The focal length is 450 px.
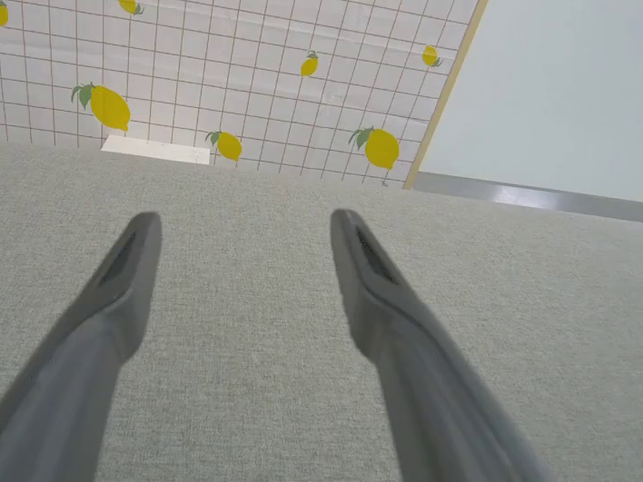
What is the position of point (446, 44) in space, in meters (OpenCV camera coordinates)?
(0.245, -0.391, 0.903)

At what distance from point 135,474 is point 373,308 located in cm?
15.6

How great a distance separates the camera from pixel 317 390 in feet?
0.799

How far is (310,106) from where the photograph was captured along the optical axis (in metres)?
0.919

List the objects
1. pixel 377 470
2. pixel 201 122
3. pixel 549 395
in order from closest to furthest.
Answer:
pixel 377 470
pixel 549 395
pixel 201 122

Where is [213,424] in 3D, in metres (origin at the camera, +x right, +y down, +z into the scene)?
(-0.051, 0.086, 0.211)

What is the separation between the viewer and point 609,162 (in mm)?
1398

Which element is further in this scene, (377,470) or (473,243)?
(473,243)

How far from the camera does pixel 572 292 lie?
1.298ft

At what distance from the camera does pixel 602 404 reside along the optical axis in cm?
30.0

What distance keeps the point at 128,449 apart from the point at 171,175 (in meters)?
0.254

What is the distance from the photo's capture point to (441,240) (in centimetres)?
41.1

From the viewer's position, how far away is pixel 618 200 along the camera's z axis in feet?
4.936

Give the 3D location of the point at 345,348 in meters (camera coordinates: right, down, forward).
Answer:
(0.012, 0.061, 0.272)

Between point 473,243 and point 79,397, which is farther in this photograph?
point 473,243

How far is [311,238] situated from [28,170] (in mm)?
249

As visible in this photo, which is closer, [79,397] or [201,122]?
[79,397]

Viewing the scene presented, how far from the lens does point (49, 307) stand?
23.0 centimetres

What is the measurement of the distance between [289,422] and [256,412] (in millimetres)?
16

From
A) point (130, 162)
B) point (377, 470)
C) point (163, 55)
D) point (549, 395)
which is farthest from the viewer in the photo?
point (163, 55)

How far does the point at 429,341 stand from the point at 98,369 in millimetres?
54

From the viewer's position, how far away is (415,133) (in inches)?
39.78

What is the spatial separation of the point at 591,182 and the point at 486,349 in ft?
4.361
